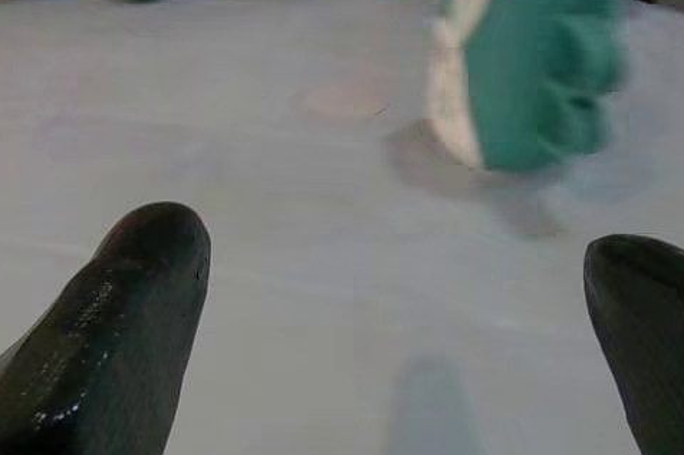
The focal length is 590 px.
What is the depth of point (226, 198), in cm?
26.2
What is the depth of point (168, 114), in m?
0.330
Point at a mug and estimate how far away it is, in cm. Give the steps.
Position in the image: (541, 55)
Edges: (432, 48), (624, 63)
Size in pixels = √((624 - 432)² + (63 - 48)²) = 193 px
True size ≈ 8.2 cm
Depth = focal length · true size / size in pixels = 590 · 8.2 / 193 = 25.1 cm
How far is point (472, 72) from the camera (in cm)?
25.8
